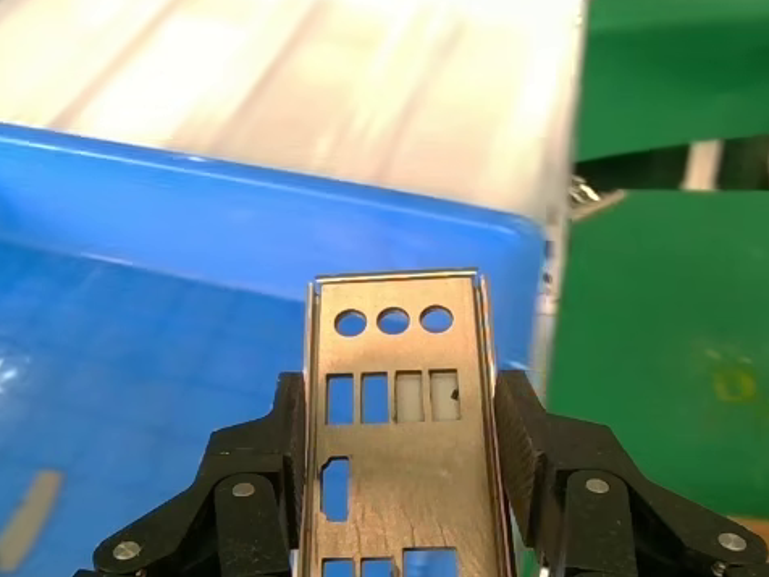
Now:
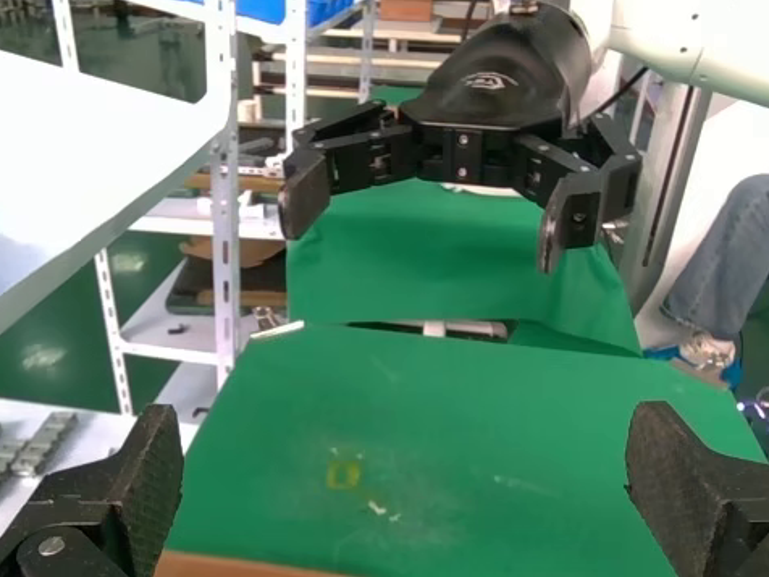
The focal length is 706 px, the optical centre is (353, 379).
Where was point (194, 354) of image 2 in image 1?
hidden
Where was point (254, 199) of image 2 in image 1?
hidden
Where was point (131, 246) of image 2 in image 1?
hidden
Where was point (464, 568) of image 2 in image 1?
out of view
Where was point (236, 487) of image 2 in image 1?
[619, 407]
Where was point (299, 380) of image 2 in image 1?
[645, 268]
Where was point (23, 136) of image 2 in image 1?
[379, 52]
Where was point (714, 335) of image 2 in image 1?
out of view
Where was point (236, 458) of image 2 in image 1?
[606, 372]
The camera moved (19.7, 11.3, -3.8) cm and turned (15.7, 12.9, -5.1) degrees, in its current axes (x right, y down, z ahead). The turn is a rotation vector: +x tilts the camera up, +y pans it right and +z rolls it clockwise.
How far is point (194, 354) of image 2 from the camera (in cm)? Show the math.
In image 1: hidden, so can't triangulate
Depth ≈ 175.2 cm
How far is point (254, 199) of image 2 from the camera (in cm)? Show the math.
In image 1: hidden, so can't triangulate
Depth ≈ 166.1 cm
